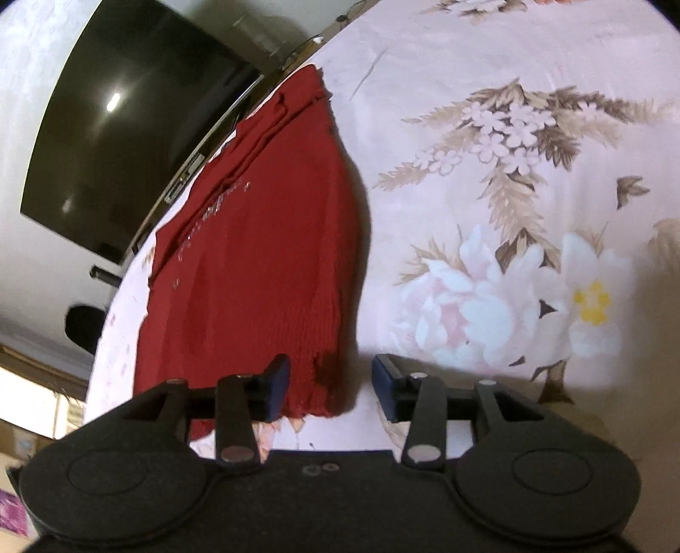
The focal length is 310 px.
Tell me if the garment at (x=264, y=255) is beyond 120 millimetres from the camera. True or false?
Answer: true
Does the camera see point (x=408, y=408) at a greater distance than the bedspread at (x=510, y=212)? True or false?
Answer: false
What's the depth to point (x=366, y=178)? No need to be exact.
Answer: 9 inches
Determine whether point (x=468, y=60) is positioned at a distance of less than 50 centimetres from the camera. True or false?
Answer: true
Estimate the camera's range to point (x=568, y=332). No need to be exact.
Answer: 4 inches
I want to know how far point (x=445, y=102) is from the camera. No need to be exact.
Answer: 8 inches
